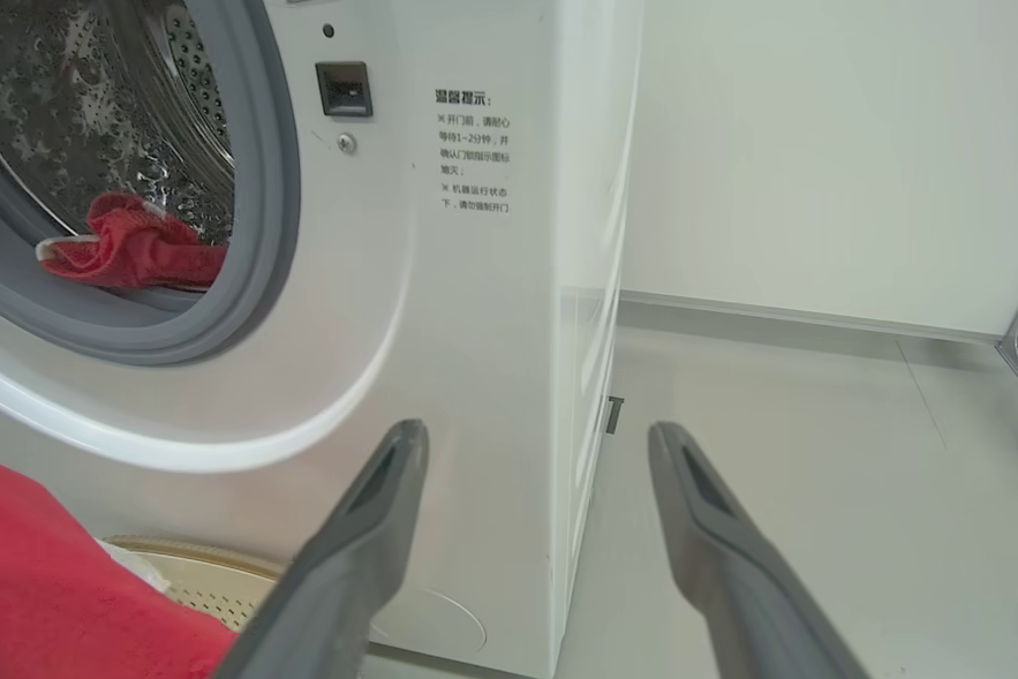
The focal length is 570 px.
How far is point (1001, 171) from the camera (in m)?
0.661
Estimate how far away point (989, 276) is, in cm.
74.4
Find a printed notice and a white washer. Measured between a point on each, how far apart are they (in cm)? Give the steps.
Printed notice: pixel (473, 128), depth ≈ 20.8 cm
White washer: pixel (411, 301), depth ≈ 25.9 cm
Difference in the image plane ≈ 6.4 cm
Depth difference = 25.9 − 20.8 = 5.1 cm
Distance = √(difference in the image plane² + depth difference²) = √(6.4² + 5.1²) = 8.2 cm
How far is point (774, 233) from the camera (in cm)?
78.4
